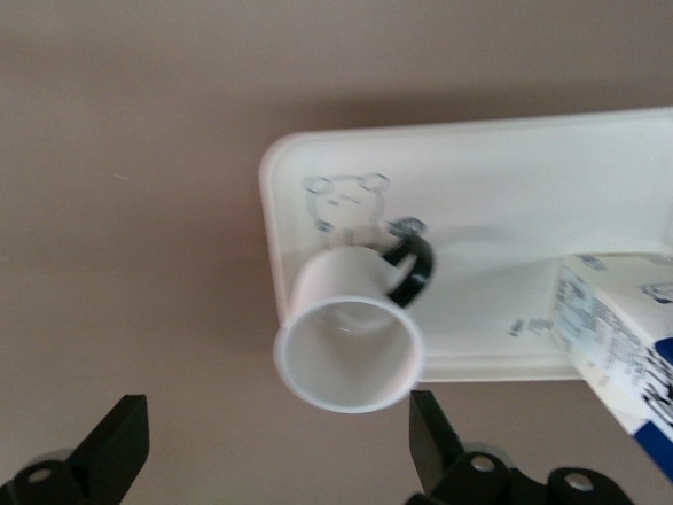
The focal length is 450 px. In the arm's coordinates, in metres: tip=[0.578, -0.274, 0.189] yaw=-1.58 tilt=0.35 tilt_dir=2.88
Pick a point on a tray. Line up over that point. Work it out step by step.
Tray: at (506, 195)
Where the gripper would land: (318, 210)
Gap right in the picture ≈ 0.137 m
Gap up in the picture ≈ 0.015 m
Picture right, in the arm's axes = (cos(yaw), sin(yaw)) = (cos(-1.58), sin(-1.58)) = (-0.009, -1.000)
Picture up, in the arm's axes = (-sin(yaw), cos(yaw)) = (1.000, -0.009)
Move = gap right × picture right + gap up × picture up = 0.137 × (-0.009, -1.000) + 0.015 × (1.000, -0.009) = (0.014, -0.137) m
Goal = tip + move = (0.578, -0.274) + (0.014, -0.137) = (0.592, -0.411) m
Distance to move = √(0.014² + (-0.137)²) = 0.138 m
Lined up before moving (within 0.02 m)? 0.138 ≥ 0.02, so no
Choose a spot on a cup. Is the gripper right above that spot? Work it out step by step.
Cup: at (347, 350)
Where the gripper would land: (318, 210)
Gap right in the picture ≈ 0.025 m
Gap up in the picture ≈ -0.113 m
Picture right, in the arm's axes = (cos(yaw), sin(yaw)) = (cos(-1.58), sin(-1.58)) = (-0.009, -1.000)
Picture up, in the arm's axes = (-sin(yaw), cos(yaw)) = (1.000, -0.009)
Move = gap right × picture right + gap up × picture up = 0.025 × (-0.009, -1.000) + (-0.113) × (1.000, -0.009) = (-0.113, -0.024) m
Goal = tip + move = (0.578, -0.274) + (-0.113, -0.024) = (0.465, -0.298) m
Distance to move = √((-0.113)² + (-0.024)²) = 0.116 m
Lined up (within 0.02 m)? 0.116 ≥ 0.02, so no
